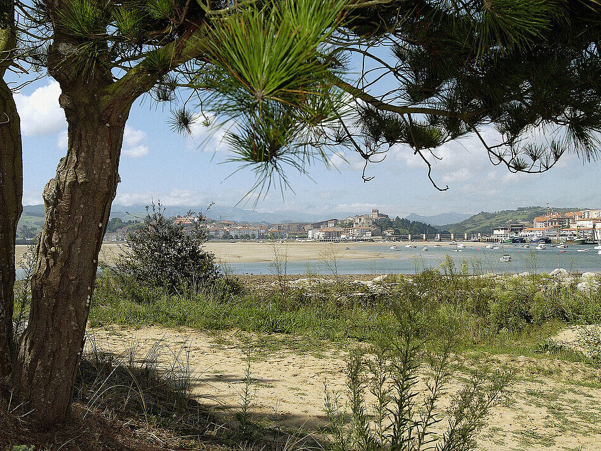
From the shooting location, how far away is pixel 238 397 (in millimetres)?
3193

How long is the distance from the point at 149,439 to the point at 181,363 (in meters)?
1.47

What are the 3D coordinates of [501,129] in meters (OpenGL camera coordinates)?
(1.44, 0.69, -3.25)

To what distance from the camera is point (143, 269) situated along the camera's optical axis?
295 inches

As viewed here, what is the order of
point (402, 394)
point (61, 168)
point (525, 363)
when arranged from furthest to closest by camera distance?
1. point (525, 363)
2. point (61, 168)
3. point (402, 394)

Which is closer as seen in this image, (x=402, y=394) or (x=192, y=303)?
(x=402, y=394)

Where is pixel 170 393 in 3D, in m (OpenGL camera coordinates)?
(-0.84, -1.08, -2.88)

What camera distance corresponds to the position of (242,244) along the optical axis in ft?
145

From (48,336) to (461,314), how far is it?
199 inches

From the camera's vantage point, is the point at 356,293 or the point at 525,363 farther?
the point at 356,293

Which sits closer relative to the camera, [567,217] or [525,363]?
[525,363]

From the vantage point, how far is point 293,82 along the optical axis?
3.59ft

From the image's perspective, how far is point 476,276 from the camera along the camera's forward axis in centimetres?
704

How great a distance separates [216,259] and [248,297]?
1.90 m

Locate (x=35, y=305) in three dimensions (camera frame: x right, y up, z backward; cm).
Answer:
(-125, -38, -208)

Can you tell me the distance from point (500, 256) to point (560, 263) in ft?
19.4

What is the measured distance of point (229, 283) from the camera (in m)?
7.81

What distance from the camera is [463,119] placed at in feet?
9.80

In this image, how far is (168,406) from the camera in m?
2.75

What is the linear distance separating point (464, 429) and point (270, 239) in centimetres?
636

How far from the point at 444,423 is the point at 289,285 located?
189 inches

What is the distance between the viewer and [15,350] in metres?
2.89

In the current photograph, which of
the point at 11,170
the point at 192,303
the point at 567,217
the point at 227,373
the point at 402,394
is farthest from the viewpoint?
the point at 567,217
